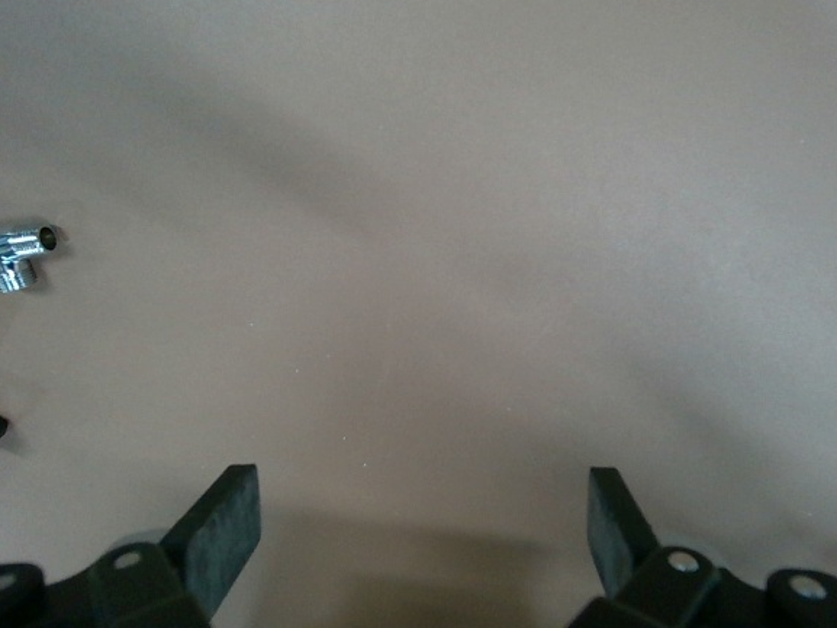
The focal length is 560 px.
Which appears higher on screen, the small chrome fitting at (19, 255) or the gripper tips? the small chrome fitting at (19, 255)
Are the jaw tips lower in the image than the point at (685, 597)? no
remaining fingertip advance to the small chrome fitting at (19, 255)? 6.7 in
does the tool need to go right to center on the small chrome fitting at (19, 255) no
